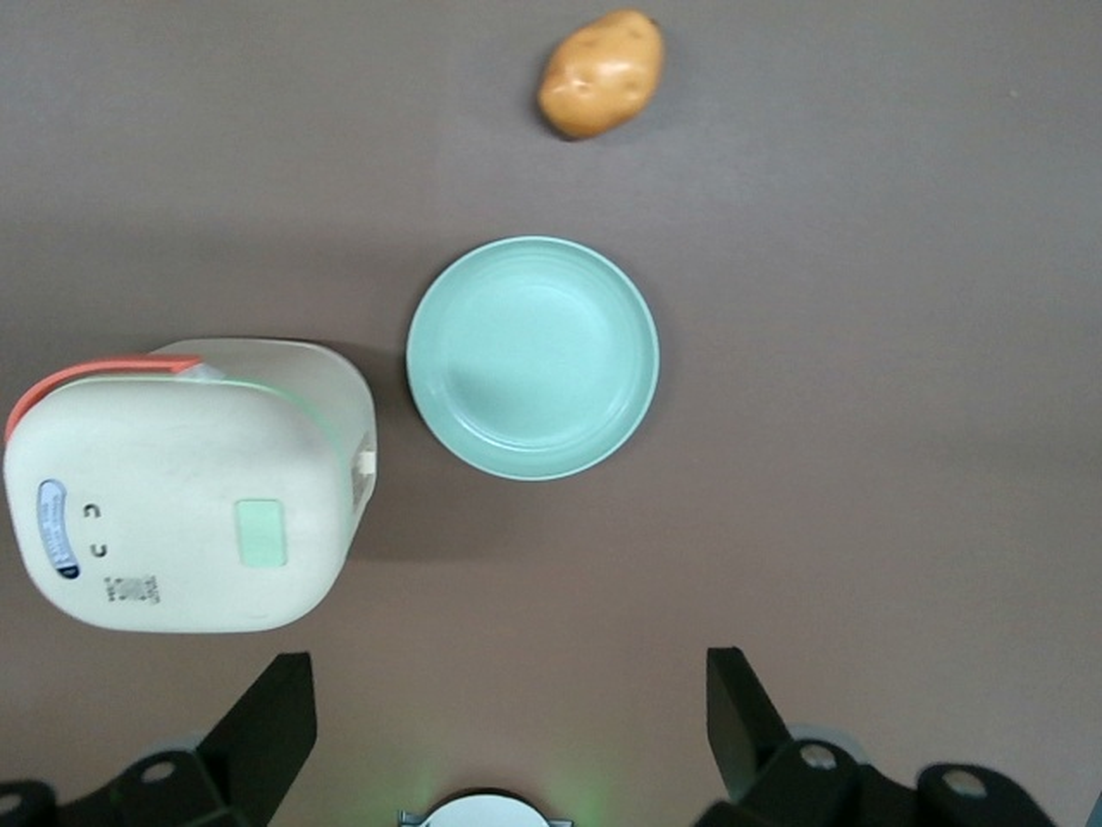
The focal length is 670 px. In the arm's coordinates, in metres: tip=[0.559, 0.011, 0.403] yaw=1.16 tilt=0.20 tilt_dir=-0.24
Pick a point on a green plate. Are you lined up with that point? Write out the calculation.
Green plate: at (534, 340)
Where the gripper would land: (530, 323)
Gap right in the picture ~ 0.003 m
Gap up in the picture ~ -0.015 m
Picture right, in the arm's axes = (cos(yaw), sin(yaw)) = (cos(1.16), sin(1.16)) = (0.399, 0.917)
Picture up, in the arm's axes = (-sin(yaw), cos(yaw)) = (-0.917, 0.399)
Move = gap right * picture right + gap up * picture up = 0.003 * (0.399, 0.917) + (-0.015) * (-0.917, 0.399) = (0.015, -0.003) m
Target = tip + move = (0.559, 0.011) + (0.015, -0.003) = (0.574, 0.008) m
Length of the move = sqrt(0.015**2 + (-0.003)**2) = 0.015 m
Lined up (within 0.02 m)? 0.015 < 0.02, so yes
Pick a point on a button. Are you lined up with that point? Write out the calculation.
Button: at (262, 547)
Where the gripper would land: (530, 323)
Gap right in the picture ~ -0.160 m
Gap up in the picture ~ -0.095 m
Picture right, in the arm's axes = (cos(yaw), sin(yaw)) = (cos(1.16), sin(1.16)) = (0.399, 0.917)
Picture up, in the arm's axes = (-sin(yaw), cos(yaw)) = (-0.917, 0.399)
Move = gap right * picture right + gap up * picture up = -0.160 * (0.399, 0.917) + (-0.095) * (-0.917, 0.399) = (0.023, -0.185) m
Target = tip + move = (0.559, 0.011) + (0.023, -0.185) = (0.582, -0.174) m
Length of the move = sqrt(0.023**2 + (-0.185)**2) = 0.186 m
Lined up (within 0.02 m)? 0.186 >= 0.02, so no
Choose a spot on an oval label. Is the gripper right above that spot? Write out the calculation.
Oval label: at (52, 491)
Where the gripper would land: (530, 323)
Gap right in the picture ~ -0.270 m
Gap up in the picture ~ -0.053 m
Picture right, in the arm's axes = (cos(yaw), sin(yaw)) = (cos(1.16), sin(1.16)) = (0.399, 0.917)
Picture up, in the arm's axes = (-sin(yaw), cos(yaw)) = (-0.917, 0.399)
Move = gap right * picture right + gap up * picture up = -0.270 * (0.399, 0.917) + (-0.053) * (-0.917, 0.399) = (-0.059, -0.269) m
Target = tip + move = (0.559, 0.011) + (-0.059, -0.269) = (0.500, -0.258) m
Length of the move = sqrt((-0.059)**2 + (-0.269)**2) = 0.275 m
Lined up (within 0.02 m)? 0.275 >= 0.02, so no
